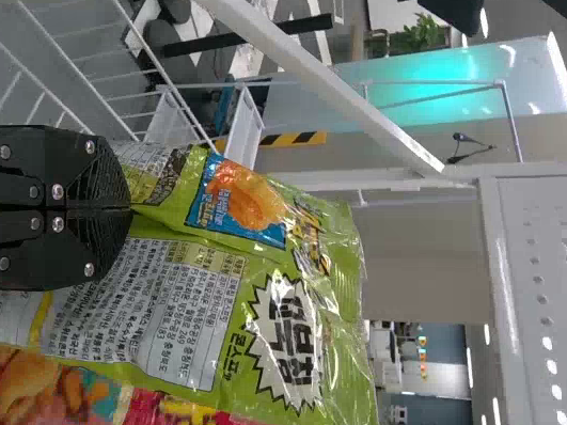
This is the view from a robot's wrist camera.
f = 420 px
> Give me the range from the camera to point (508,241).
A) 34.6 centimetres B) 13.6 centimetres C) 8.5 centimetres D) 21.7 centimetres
A
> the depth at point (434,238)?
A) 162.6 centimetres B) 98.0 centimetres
A
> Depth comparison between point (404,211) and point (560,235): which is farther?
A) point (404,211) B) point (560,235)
A
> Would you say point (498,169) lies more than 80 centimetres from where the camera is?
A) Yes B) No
B
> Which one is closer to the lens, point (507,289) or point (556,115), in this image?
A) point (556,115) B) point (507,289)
B
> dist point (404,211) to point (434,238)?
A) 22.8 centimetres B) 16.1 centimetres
B
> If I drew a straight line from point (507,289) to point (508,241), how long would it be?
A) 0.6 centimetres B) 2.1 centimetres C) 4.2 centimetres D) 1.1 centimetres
C
